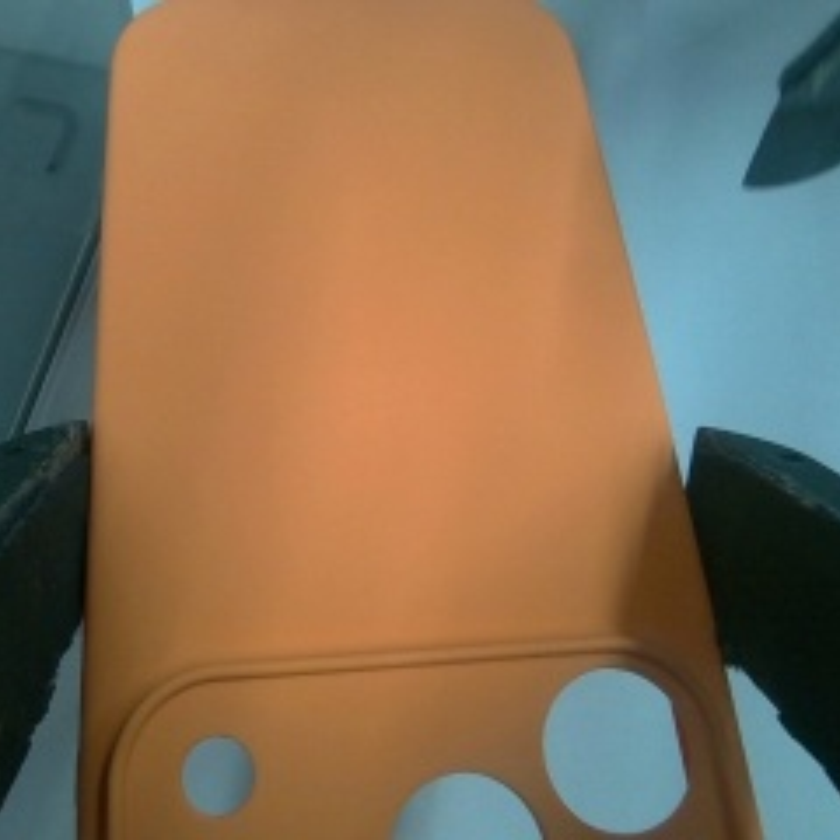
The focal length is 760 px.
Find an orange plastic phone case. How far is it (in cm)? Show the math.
Pixel: (390, 537)
Edge pixels: (96, 420), (663, 420)
Size in pixels = 663 - 96 = 567 px
Physical size ~ 6.6 cm
Depth = focal length * physical size / size in pixels = 760 * 6.6 / 567 = 8.8 cm
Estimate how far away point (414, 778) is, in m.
0.074
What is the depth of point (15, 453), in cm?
8.2
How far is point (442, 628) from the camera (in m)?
0.079
